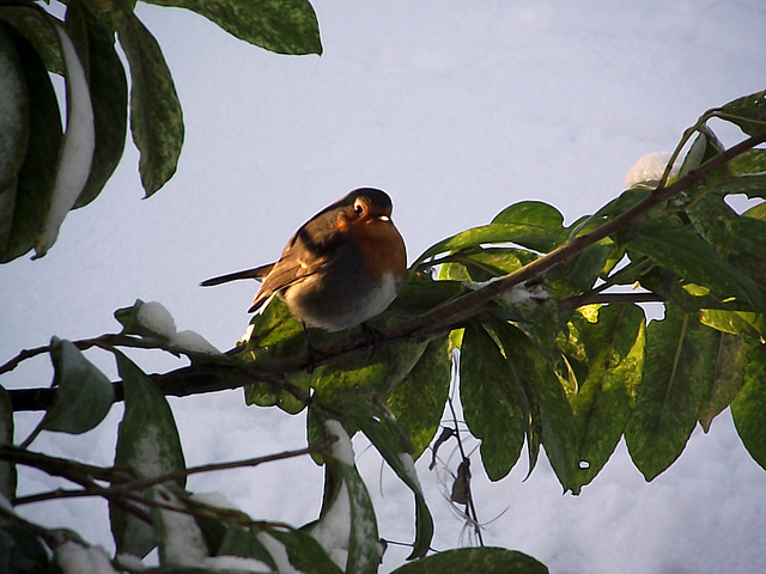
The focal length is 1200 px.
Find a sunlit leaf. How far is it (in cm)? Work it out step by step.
Position in the image: (607, 384)
Edge pixels: (588, 482), (624, 305)
Apparent span = sqrt((624 - 588)^2 + (482 - 305)^2) = 181 px
Actual span ≈ 10.9 cm
Depth = focal length * actual span / apparent span = 1200 * 10.9 / 181 = 72.3 cm
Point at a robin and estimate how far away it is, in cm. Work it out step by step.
Position in the image: (336, 264)
Edge pixels: (250, 312), (396, 231)
Apparent span = sqrt((396 - 250)^2 + (312 - 231)^2) = 167 px
Actual span ≈ 11.3 cm
Depth = focal length * actual span / apparent span = 1200 * 11.3 / 167 = 81.2 cm
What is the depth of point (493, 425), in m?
0.67
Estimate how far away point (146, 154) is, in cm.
57.5
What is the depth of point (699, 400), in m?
0.73
